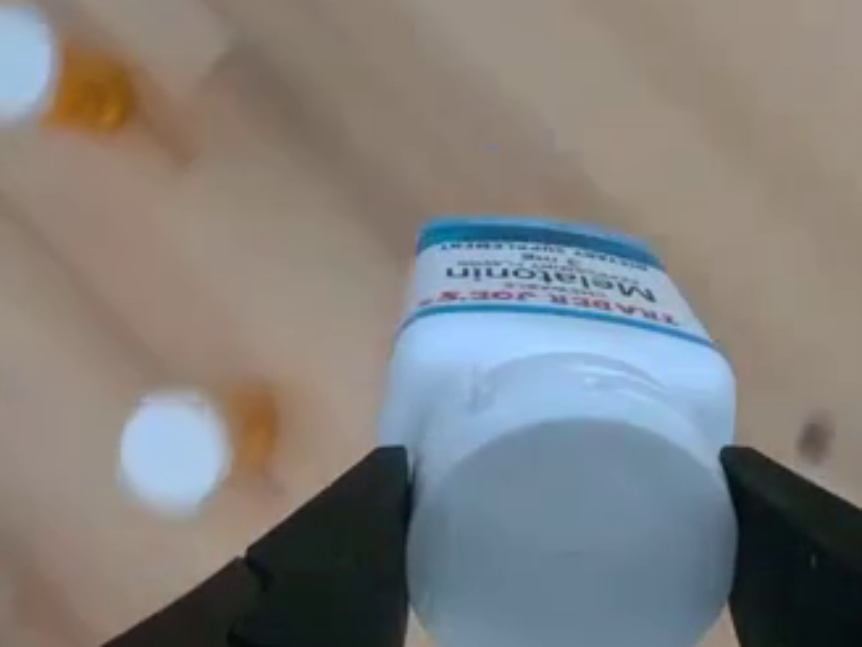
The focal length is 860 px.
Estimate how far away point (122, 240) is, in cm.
40.6
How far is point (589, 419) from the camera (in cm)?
9.2
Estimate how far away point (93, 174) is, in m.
0.406
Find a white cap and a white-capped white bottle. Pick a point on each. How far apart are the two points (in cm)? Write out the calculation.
White cap: at (6, 48), depth: about 33.8 cm
White-capped white bottle: at (561, 377), depth: about 10.0 cm
Offset in the image plane: about 23.4 cm
Depth offset = 33.8 - 10.0 = 23.8 cm
Distance = sqrt(offset in the image plane^2 + depth offset^2) = sqrt(23.4^2 + 23.8^2) = 33.4 cm
